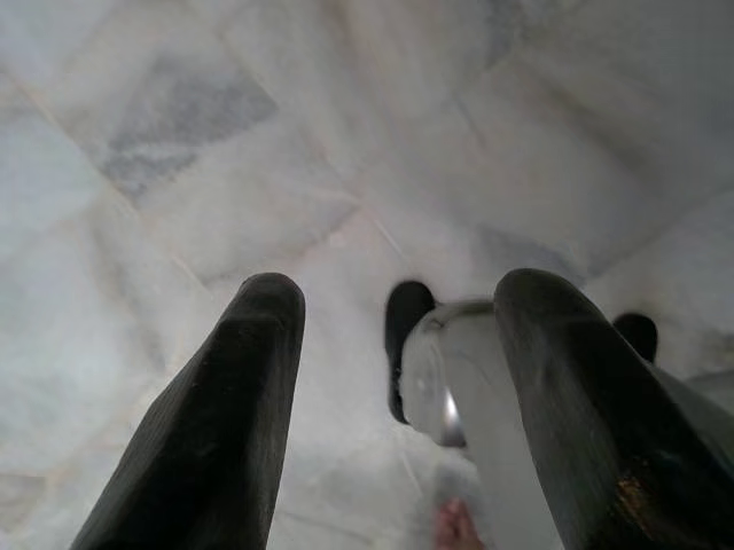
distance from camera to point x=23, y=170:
643 millimetres
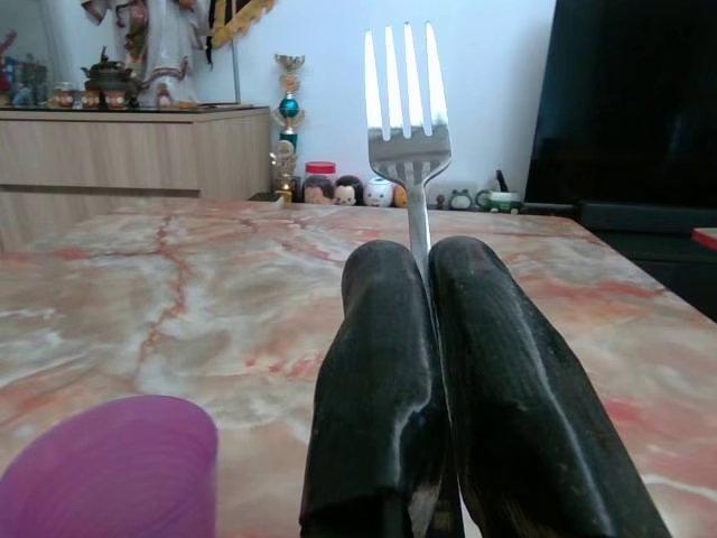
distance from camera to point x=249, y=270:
569 millimetres
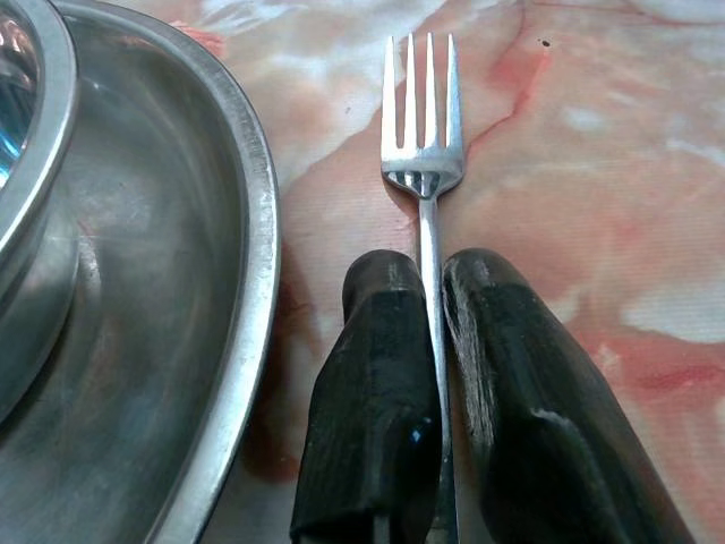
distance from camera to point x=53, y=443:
91 millimetres
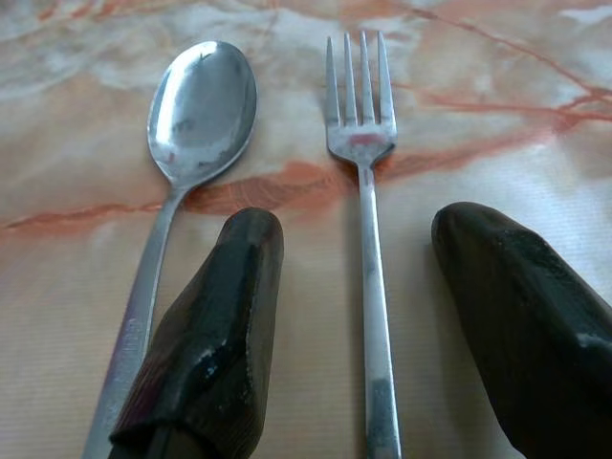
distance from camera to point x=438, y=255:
97 millimetres
